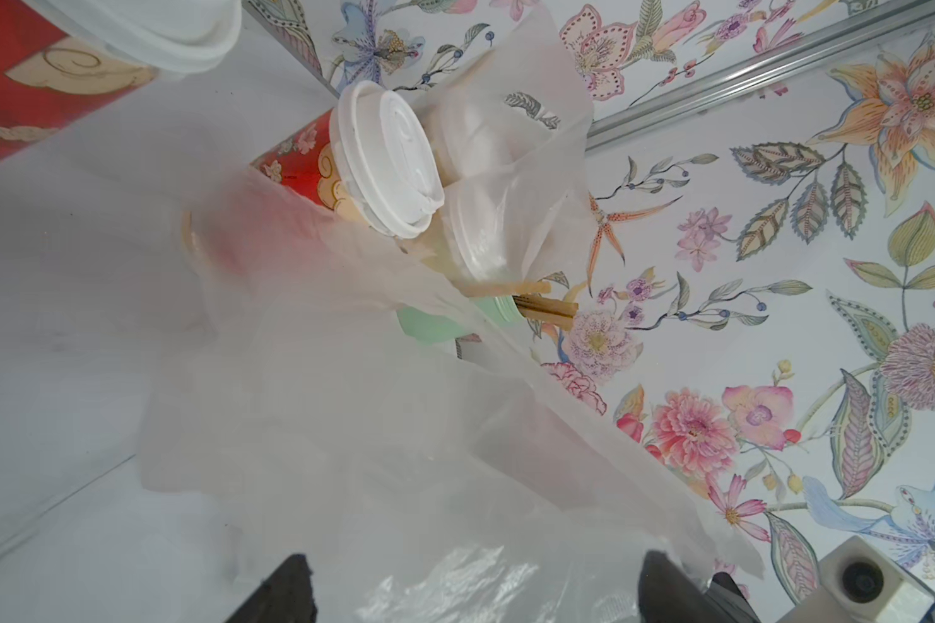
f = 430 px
The along-axis distance from the fingertips to the cup at pixel (355,162) works out to 18 centimeters.
For the jaws to point directly at the cup at pixel (355,162), the camera frame direction is up.
The left/right displacement of the cup at pixel (355,162) relative to the tool tip is 6 centimeters to the left.
